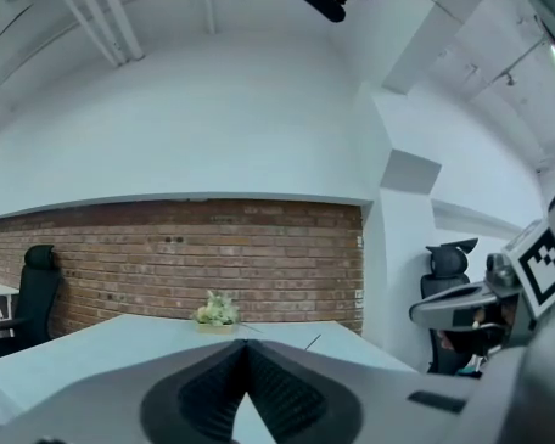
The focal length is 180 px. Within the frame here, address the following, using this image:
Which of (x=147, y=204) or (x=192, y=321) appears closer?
(x=192, y=321)

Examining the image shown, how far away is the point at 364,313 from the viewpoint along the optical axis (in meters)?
0.960

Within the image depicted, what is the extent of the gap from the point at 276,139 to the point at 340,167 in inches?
14.89

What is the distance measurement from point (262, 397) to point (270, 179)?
0.916 metres

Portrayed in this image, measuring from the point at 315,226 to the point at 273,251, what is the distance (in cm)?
28.3

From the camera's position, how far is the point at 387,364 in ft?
1.407

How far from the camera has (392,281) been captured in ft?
2.761

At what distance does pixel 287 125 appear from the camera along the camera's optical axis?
3.397 ft

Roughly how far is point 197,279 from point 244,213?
44.1cm

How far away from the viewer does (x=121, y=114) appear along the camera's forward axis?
0.916m

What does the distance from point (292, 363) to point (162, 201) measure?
1131mm

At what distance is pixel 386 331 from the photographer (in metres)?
0.772

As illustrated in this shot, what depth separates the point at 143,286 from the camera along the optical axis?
2.646 ft

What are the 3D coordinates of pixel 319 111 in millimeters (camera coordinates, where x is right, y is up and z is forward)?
(278, 703, 1109)

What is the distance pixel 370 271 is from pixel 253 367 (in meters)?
1.069

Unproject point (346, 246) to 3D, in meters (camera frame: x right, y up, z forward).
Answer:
(0.404, -0.135, 1.055)

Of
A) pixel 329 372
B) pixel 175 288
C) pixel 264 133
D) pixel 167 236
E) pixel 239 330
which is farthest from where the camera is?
pixel 264 133

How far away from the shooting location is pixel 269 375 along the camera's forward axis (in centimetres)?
6.2

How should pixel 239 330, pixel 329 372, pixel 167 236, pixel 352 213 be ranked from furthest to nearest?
pixel 352 213 → pixel 167 236 → pixel 239 330 → pixel 329 372

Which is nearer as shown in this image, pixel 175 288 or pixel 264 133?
pixel 175 288

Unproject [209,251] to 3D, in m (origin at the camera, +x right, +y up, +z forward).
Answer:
(-0.359, -0.152, 0.923)

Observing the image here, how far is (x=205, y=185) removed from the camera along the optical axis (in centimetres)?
86.9

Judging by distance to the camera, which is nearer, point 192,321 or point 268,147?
point 192,321
